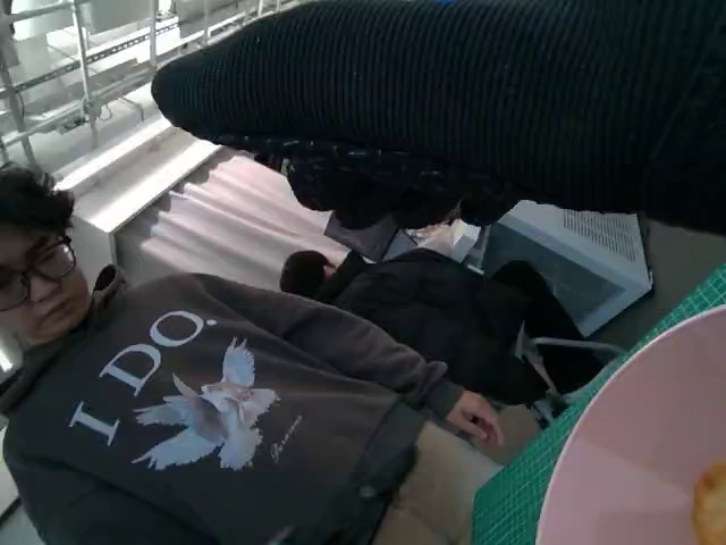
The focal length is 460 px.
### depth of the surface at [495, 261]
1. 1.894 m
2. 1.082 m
1

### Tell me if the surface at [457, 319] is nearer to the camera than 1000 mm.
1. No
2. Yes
1

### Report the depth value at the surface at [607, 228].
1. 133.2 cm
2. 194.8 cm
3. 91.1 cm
2

